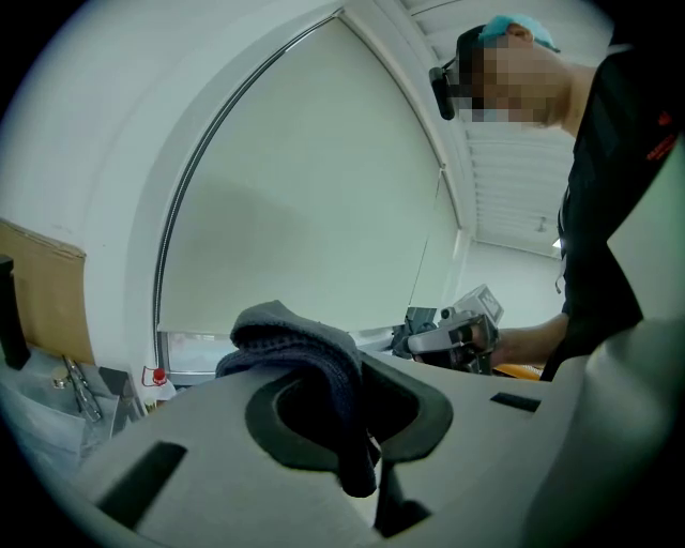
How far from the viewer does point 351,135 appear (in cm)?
67.4

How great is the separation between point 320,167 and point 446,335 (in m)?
0.714

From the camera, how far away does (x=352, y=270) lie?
86.6 centimetres

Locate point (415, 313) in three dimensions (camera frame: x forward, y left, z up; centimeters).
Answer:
(202.1, -98.1, -55.7)

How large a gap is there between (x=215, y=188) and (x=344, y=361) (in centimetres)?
58.0

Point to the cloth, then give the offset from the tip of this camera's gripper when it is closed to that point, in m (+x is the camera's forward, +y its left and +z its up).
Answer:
(305,349), offset (-0.033, 0.027, 0.013)

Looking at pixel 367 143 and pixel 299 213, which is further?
pixel 367 143

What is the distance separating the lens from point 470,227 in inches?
112.96

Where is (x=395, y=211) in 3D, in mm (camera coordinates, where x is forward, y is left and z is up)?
(1047, -365, 416)

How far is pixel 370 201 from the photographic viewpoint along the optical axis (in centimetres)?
86.1

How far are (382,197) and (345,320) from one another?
774 millimetres

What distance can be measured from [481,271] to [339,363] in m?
4.118

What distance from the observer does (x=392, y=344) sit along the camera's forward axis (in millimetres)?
1626

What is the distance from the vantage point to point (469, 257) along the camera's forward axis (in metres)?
3.121

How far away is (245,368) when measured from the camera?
0.075 metres

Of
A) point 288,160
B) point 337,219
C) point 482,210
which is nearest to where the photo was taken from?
point 288,160

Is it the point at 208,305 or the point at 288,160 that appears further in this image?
the point at 288,160

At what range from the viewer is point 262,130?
42.3cm
